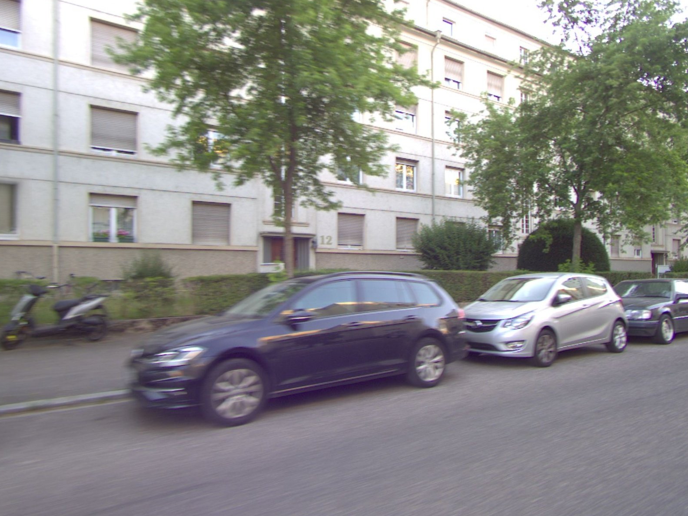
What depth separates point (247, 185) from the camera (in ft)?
58.8

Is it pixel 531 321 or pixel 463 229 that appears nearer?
pixel 531 321

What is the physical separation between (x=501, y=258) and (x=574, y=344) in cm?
1892

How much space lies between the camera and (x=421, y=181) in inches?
921

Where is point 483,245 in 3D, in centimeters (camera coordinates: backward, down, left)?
(-1770, -47, -568)

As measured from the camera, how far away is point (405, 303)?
18.0 ft

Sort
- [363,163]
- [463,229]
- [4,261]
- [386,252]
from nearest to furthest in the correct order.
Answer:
[363,163]
[4,261]
[463,229]
[386,252]

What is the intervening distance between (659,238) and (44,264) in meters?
45.2

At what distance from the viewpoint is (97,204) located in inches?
611

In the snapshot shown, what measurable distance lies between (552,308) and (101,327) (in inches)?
328

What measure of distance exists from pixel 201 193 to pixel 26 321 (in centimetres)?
1008

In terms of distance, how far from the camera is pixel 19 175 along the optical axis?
44.8 feet

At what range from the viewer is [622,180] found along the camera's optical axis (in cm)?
1409

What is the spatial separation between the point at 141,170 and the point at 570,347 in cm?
1477

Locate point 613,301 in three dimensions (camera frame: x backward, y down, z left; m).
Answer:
(-8.33, 0.79, -5.11)

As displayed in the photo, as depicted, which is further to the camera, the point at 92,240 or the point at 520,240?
the point at 520,240

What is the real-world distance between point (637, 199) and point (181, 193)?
52.5 feet

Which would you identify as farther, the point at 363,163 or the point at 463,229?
the point at 463,229

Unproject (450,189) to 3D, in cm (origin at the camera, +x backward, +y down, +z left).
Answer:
(-2491, -376, -607)

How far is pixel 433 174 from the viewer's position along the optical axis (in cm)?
2391

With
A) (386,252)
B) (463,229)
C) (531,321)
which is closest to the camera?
(531,321)

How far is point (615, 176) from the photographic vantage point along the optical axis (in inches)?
588

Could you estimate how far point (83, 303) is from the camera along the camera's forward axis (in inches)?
310
